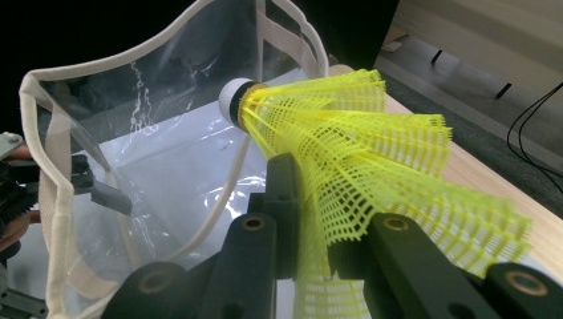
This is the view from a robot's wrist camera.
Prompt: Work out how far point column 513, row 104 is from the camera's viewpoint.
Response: roughly 1.550 m

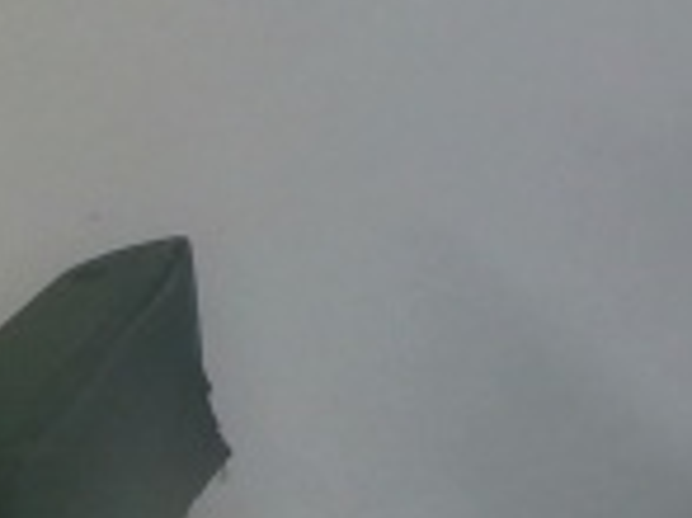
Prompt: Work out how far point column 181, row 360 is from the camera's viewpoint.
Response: roughly 0.096 m

